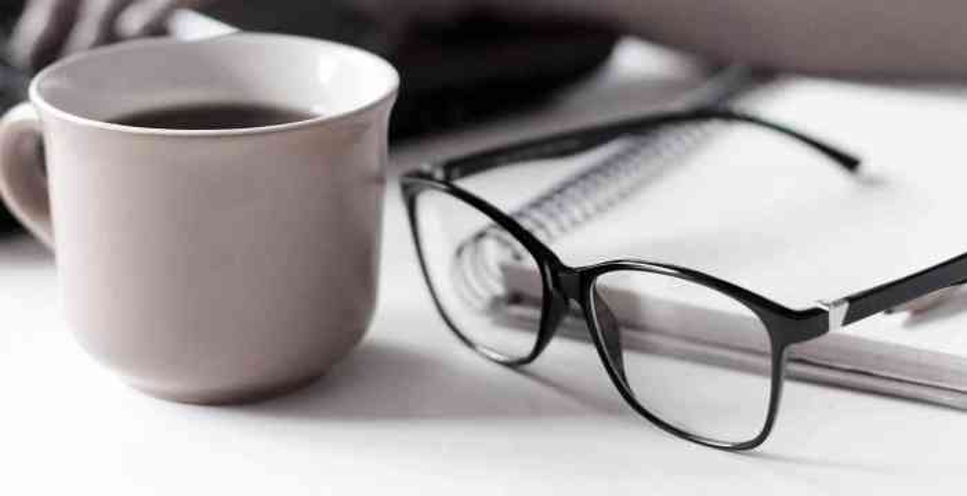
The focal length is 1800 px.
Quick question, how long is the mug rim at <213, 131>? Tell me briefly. 0.09 m or so.
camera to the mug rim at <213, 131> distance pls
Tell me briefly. The depth is 0.42 m.
